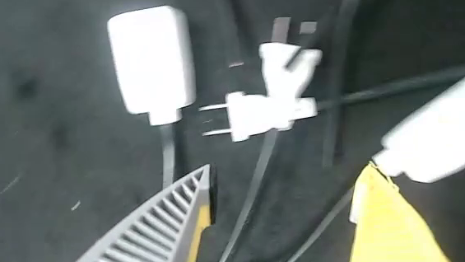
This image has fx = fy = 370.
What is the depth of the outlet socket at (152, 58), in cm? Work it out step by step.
Actual size ≈ 5.9 cm
Edges: (144, 9), (164, 124)
Apparent size = sqrt((164 - 144)^2 + (124 - 9)^2) = 117 px
Depth = focal length * actual size / apparent size = 370 * 5.9 / 117 = 18.7 cm
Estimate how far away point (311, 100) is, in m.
0.186
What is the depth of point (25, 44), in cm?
22.5
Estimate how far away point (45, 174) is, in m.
0.226
